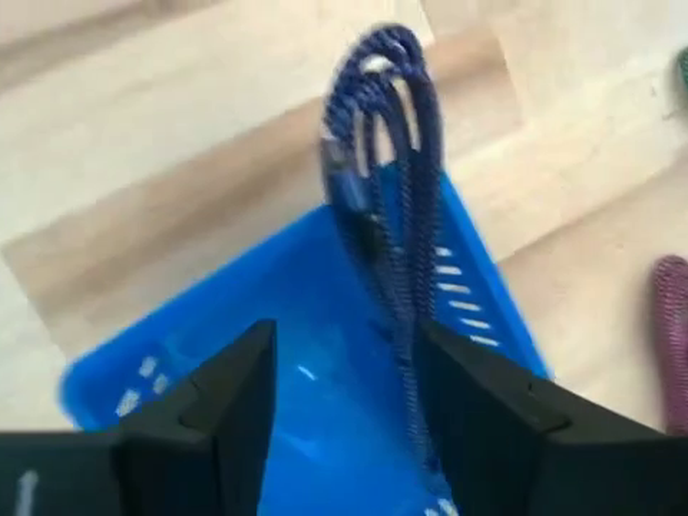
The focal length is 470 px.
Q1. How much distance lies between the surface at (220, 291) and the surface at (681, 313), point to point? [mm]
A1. 210

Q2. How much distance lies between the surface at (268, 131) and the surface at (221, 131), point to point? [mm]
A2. 17

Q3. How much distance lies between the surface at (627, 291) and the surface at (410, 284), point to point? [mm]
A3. 157

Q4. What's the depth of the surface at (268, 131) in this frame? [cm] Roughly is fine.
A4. 17

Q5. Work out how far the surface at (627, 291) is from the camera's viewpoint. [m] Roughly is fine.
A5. 0.23

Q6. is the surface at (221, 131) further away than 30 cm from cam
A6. no

